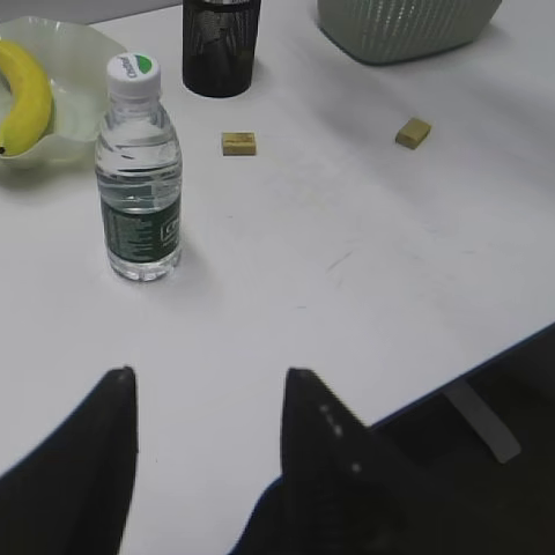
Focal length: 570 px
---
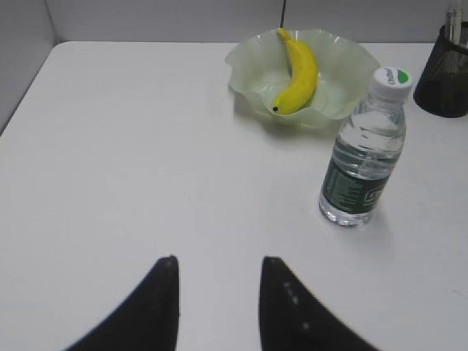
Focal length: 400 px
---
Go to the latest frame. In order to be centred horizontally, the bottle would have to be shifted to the left.
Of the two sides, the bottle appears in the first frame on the left.
